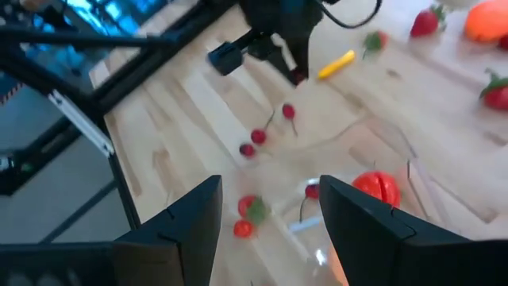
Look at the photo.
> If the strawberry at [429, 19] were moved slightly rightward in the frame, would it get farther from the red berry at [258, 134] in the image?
yes
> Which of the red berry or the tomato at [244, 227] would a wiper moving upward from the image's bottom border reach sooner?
the tomato
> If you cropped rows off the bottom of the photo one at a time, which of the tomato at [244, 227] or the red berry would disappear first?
the tomato
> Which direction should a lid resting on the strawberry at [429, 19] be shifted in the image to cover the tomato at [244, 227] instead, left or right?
left
